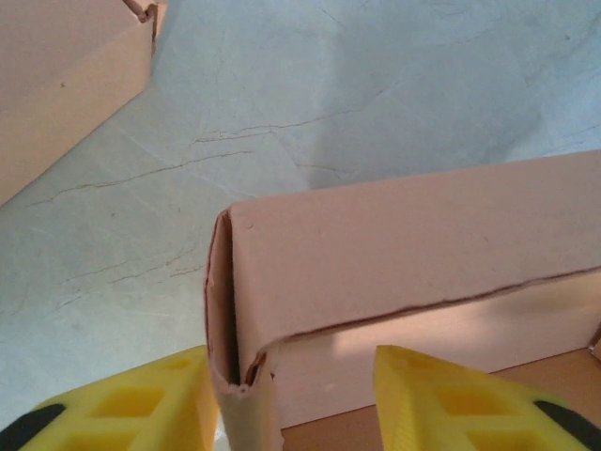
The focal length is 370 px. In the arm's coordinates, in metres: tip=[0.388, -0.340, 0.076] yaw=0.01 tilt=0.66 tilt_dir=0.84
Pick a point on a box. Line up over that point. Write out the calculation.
Box: pixel (76, 55)
Spot straight below the gripper: (234, 322)
Offset right in the picture ≈ -0.048 m
Offset up in the picture ≈ 0.072 m
Picture right, in the arm's axes = (cos(yaw), sin(yaw)) = (cos(0.01), sin(0.01)) = (1.000, 0.010)
Picture up, in the arm's axes = (-sin(yaw), cos(yaw)) = (-0.010, 1.000)
Move = offset right * picture right + offset up * picture up = -0.048 * (1.000, 0.010) + 0.072 * (-0.010, 1.000) = (-0.049, 0.072) m
Target = tip + move = (0.388, -0.340) + (-0.049, 0.072) = (0.339, -0.268) m
Length of the move = sqrt((-0.049)^2 + 0.072^2) = 0.087 m
Already lined up (within 0.02 m)? 0.087 >= 0.02, so no
